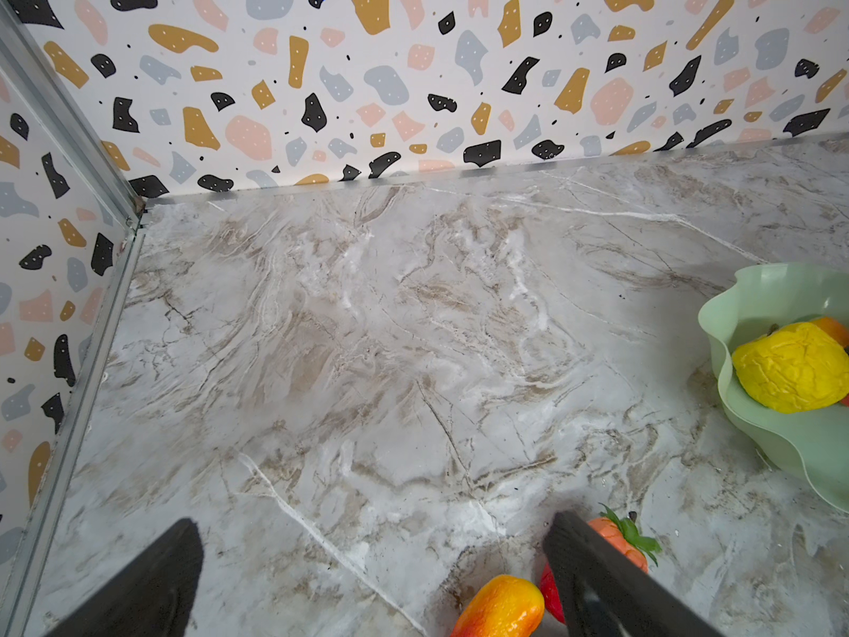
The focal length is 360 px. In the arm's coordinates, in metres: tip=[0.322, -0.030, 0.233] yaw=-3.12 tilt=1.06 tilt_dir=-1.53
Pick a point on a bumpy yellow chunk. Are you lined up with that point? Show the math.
Bumpy yellow chunk: at (795, 370)
Going straight down, the gripper lands at: (381, 574)
Gap right in the picture ≈ 0.346 m
Gap up in the picture ≈ 0.128 m
Picture right, in the arm's axes = (cos(yaw), sin(yaw)) = (cos(-3.12), sin(-3.12)) = (-1.000, -0.022)
Picture up, in the arm's axes = (-sin(yaw), cos(yaw)) = (0.022, -1.000)
Move = gap right × picture right + gap up × picture up = 0.346 × (-1.000, -0.022) + 0.128 × (0.022, -1.000) = (-0.343, -0.136) m
Target = tip + move = (0.322, -0.030) + (-0.343, -0.136) = (-0.021, -0.166) m
Distance to move = √((-0.343)² + (-0.136)²) = 0.369 m
Lined up (within 0.02 m)? 0.369 ≥ 0.02, so no
